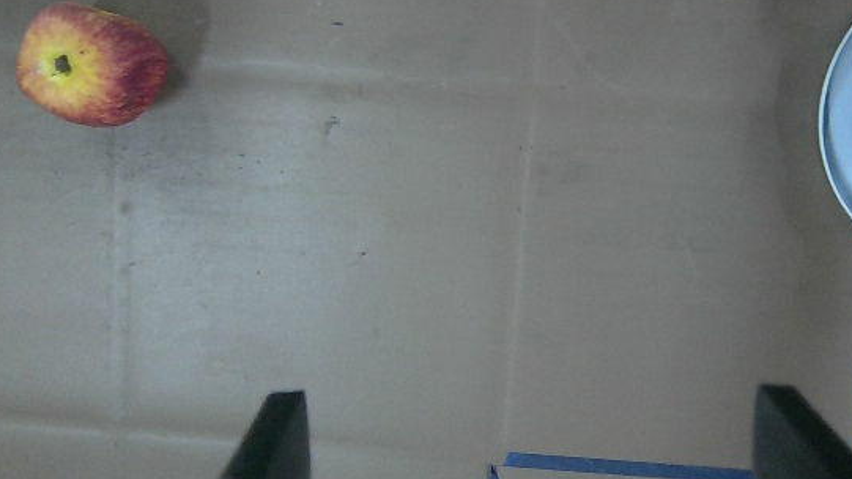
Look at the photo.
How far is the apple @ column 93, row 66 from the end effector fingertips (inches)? Roughly 12.5 in.
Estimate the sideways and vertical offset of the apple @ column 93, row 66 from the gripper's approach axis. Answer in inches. 8.3 in to the left, then 2.9 in up.
